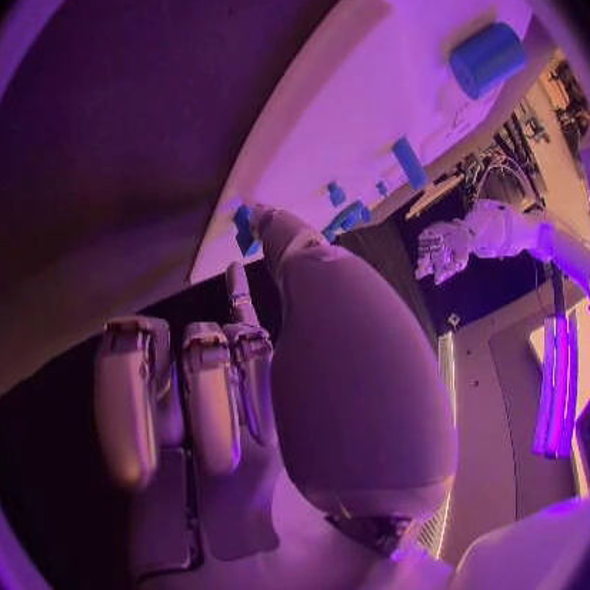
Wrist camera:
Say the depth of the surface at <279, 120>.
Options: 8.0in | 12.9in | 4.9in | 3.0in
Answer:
3.0in
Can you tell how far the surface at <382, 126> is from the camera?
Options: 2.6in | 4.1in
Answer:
4.1in
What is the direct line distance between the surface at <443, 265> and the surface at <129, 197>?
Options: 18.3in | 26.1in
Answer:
18.3in
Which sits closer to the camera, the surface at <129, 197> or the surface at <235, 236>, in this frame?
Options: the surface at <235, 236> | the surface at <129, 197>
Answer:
the surface at <129, 197>
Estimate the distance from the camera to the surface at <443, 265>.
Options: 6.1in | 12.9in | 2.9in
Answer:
12.9in
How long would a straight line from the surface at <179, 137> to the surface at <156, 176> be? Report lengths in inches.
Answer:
0.8in
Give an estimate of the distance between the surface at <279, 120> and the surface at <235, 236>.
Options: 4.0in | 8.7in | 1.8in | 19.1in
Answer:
4.0in
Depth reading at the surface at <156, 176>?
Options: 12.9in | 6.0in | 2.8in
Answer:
2.8in
